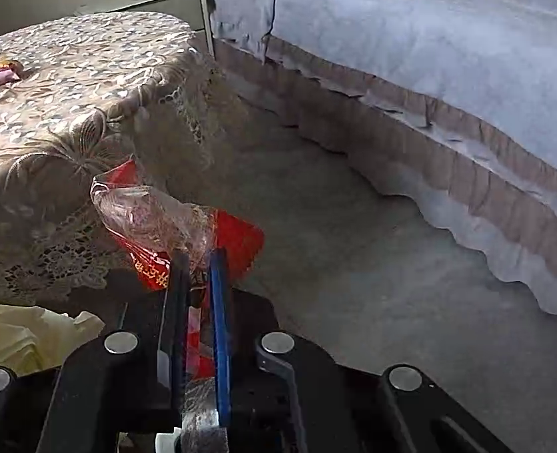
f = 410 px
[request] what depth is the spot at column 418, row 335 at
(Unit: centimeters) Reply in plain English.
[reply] Relative to the camera, the spot at column 418, row 335 sits at a depth of 74.8 centimeters.
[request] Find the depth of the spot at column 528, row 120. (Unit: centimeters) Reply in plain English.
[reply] The camera sees the spot at column 528, row 120 at a depth of 59.9 centimeters.
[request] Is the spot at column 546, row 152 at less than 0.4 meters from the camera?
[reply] No
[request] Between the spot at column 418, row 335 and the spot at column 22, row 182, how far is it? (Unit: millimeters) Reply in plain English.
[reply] The Euclidean distance from the spot at column 22, row 182 to the spot at column 418, row 335 measures 716 millimeters.
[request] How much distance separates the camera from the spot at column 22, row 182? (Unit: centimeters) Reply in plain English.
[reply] The estimated depth of the spot at column 22, row 182 from the camera is 25.7 centimeters.
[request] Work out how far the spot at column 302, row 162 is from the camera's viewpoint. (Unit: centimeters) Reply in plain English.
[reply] The camera sees the spot at column 302, row 162 at a depth of 120.4 centimeters.
